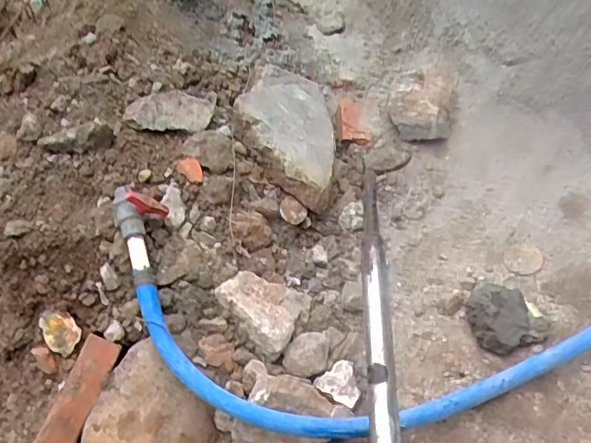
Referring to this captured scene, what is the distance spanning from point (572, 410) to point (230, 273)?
0.47 m

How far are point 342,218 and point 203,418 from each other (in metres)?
0.38

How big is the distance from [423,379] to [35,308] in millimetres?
524

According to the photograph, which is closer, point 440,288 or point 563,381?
point 563,381

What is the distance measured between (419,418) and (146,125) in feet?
1.88

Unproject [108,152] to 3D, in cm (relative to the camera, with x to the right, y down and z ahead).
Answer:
(-27.7, -10.2, 79.7)

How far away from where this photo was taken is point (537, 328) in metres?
0.70

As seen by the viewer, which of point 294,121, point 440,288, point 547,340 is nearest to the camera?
point 547,340

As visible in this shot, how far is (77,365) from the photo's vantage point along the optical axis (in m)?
0.69

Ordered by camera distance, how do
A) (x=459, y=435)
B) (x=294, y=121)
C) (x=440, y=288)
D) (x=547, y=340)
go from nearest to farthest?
1. (x=459, y=435)
2. (x=547, y=340)
3. (x=440, y=288)
4. (x=294, y=121)

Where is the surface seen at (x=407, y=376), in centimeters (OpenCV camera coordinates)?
(14.6, 20.1, 69.7)

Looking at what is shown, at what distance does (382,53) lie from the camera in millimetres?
1151

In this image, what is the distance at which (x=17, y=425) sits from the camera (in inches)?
28.32

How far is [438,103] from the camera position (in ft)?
3.08

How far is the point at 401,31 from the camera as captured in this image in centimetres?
114.8

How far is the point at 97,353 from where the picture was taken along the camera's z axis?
27.23 inches

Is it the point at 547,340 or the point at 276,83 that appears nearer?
the point at 547,340

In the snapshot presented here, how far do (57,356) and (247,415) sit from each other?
0.913ft

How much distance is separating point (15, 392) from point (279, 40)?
825mm

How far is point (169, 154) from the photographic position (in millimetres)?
837

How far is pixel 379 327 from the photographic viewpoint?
489mm

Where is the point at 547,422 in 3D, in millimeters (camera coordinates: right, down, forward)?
(300, 240, 640)

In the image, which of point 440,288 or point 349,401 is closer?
point 349,401
